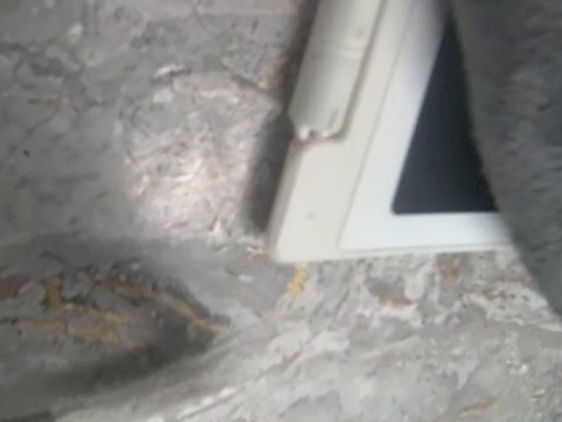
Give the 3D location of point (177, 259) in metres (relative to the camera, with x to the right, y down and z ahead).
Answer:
(-0.017, 0.007, 0.093)

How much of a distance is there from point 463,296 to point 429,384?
22mm

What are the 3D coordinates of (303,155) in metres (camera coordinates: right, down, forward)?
(0.003, -0.008, 0.088)

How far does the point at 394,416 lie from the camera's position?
14.2 centimetres

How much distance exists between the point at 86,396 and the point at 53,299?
0.020 metres

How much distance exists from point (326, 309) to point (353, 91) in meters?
0.043

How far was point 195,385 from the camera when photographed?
4.20 inches

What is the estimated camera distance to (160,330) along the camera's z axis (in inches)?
3.84

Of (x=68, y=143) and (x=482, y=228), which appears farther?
(x=482, y=228)

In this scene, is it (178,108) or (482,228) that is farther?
(482,228)

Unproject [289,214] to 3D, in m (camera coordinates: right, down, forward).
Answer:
(0.000, 0.000, 0.092)

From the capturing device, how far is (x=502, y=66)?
80mm

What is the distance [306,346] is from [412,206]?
33mm

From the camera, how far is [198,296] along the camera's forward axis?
98 mm

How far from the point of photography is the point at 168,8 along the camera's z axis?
2.91 inches

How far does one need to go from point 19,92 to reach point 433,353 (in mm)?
103

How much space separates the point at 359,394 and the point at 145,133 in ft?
0.253

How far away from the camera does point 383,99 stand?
0.292 ft

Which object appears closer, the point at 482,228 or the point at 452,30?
the point at 452,30

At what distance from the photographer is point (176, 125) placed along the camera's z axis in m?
0.082

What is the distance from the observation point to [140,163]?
0.269 feet
